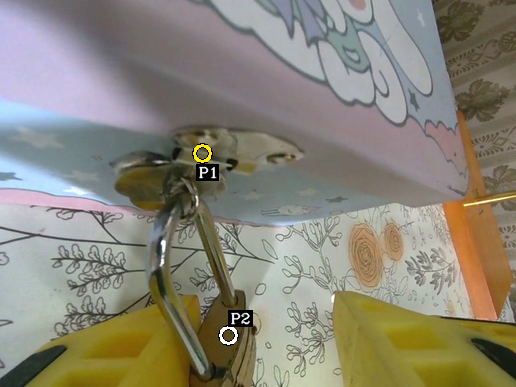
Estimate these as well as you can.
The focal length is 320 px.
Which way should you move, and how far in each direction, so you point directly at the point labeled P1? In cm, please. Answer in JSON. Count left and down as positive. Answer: {"left_cm": 1.1, "down_cm": -5.5}
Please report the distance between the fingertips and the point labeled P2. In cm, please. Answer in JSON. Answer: {"answer_cm": 1.7}
